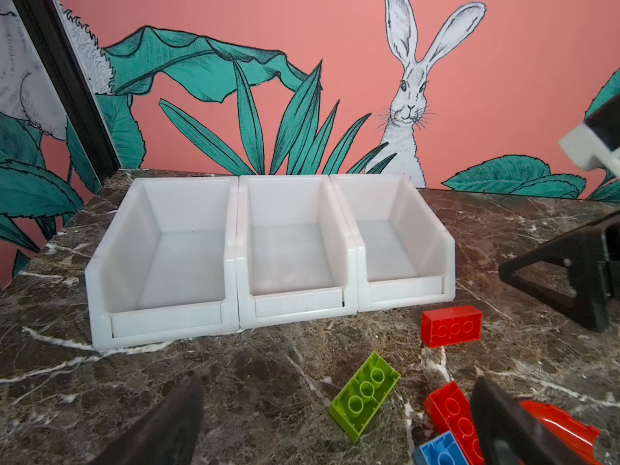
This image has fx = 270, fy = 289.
Measured from the camera, the lime green brick at (x=359, y=400) is 0.239 m away.
To aim the arm at the lime green brick at (x=359, y=400), jog it 0.024 m right and 0.140 m down.
From the end effector fingertips to the blue brick at (x=440, y=459) it is 0.190 m.
